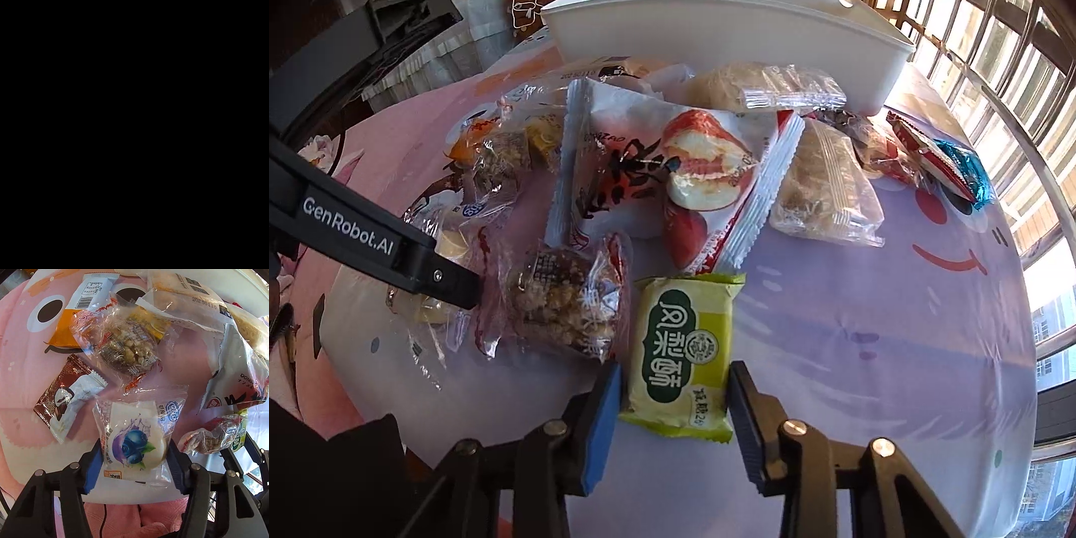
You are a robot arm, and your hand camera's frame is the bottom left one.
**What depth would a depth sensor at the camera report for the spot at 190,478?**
roughly 6 cm

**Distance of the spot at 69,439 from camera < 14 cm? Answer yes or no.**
yes

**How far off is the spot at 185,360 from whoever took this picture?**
roughly 11 cm

